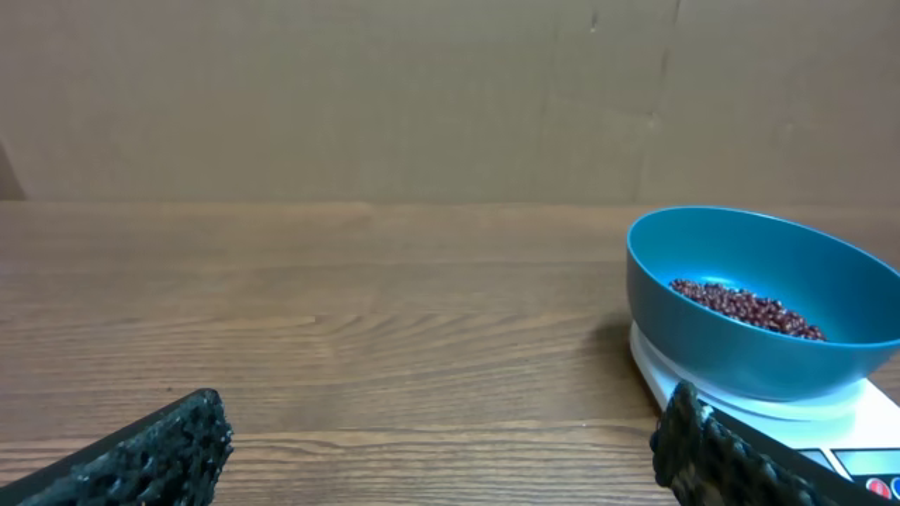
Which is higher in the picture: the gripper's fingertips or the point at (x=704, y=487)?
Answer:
The gripper's fingertips
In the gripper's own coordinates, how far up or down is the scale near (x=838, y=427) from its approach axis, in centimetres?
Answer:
14.9 cm down
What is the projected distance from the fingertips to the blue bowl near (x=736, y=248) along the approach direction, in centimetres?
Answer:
27.6 cm
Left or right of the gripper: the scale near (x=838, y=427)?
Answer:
Right
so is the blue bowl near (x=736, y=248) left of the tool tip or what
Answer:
No
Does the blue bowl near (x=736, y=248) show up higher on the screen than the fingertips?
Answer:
Yes
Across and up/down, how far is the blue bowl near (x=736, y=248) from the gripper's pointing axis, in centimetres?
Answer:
23.9 cm right / 9.2 cm down
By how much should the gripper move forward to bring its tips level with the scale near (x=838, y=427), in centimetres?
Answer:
13.6 cm
